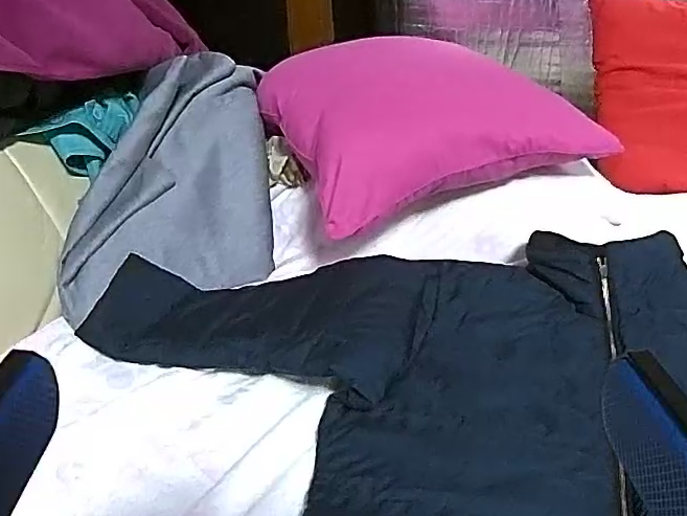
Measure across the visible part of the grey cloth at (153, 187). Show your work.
True size ≈ 23.4 cm
Edge pixels: (83, 197), (268, 171)
Size in pixels = √((268 - 83)² + (197 - 171)²) = 187 px
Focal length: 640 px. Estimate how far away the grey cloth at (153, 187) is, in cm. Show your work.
Distance = focal length · true size / size in pixels = 640 · 23.4 / 187 = 80.1 cm
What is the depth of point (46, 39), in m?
0.66
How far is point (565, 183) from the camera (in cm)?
80.2
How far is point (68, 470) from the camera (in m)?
0.47
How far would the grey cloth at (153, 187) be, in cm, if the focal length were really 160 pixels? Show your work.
Distance = focal length · true size / size in pixels = 160 · 23.4 / 187 = 20.0 cm
